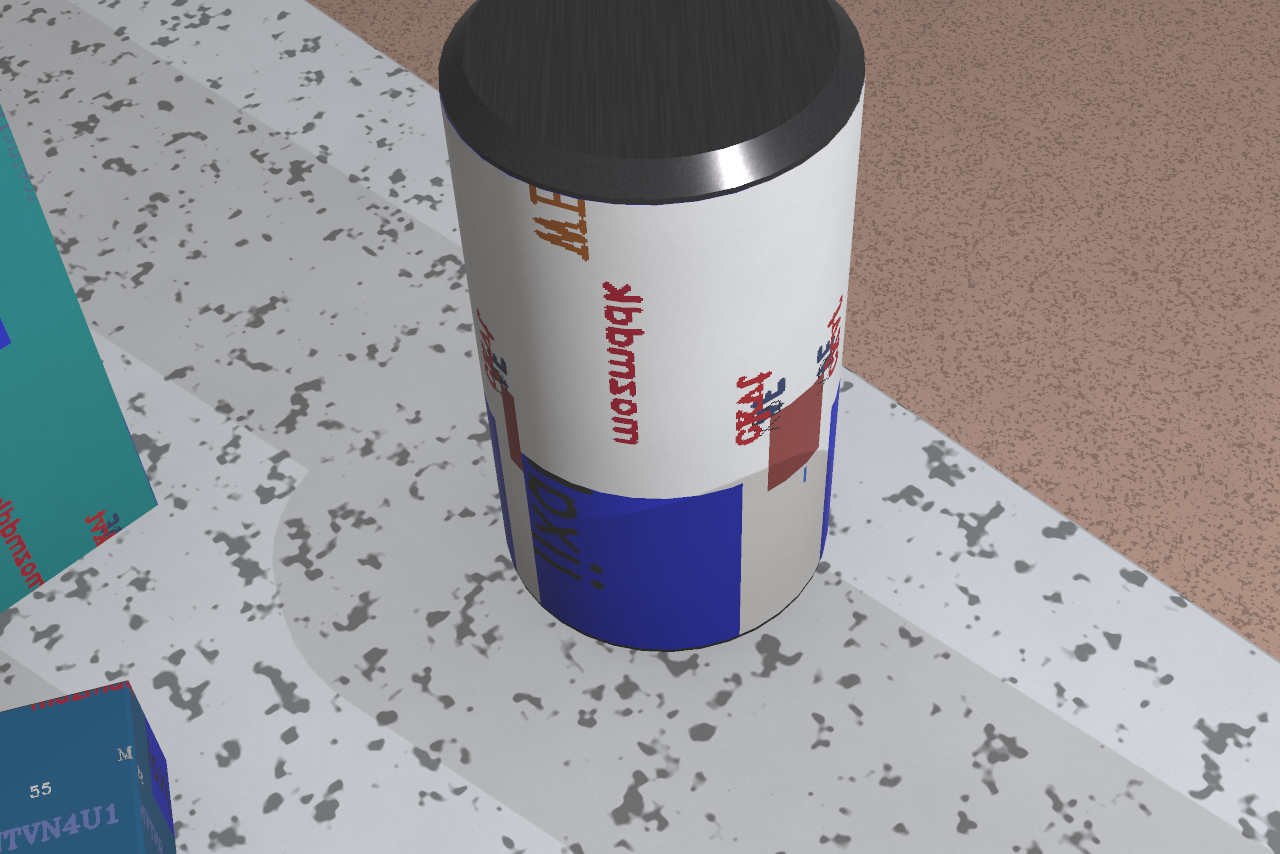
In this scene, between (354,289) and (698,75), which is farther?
(354,289)

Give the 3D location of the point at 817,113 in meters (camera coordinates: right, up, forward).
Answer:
(0.026, 0.046, 0.245)

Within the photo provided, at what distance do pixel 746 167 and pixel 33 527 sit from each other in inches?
6.85

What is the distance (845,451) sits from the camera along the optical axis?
0.36 m

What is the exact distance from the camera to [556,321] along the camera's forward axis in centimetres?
26.1

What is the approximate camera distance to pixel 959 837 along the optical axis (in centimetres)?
30.0

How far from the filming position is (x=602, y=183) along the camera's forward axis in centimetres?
23.8

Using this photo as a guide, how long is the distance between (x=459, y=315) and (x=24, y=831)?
0.16 m

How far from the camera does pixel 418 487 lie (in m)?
0.36

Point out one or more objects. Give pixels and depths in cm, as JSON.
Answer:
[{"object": "can", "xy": [658, 296], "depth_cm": 25.2}]

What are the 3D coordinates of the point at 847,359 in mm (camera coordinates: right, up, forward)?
(150, 49, 1211)

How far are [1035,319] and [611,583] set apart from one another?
3.198 ft

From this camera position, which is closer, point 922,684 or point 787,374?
point 787,374

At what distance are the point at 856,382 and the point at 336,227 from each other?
13.5 centimetres

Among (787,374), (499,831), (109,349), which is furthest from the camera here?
(109,349)

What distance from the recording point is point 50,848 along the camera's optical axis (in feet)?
0.89

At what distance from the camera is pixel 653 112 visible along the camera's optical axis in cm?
24.4

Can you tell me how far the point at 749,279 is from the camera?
0.833 feet
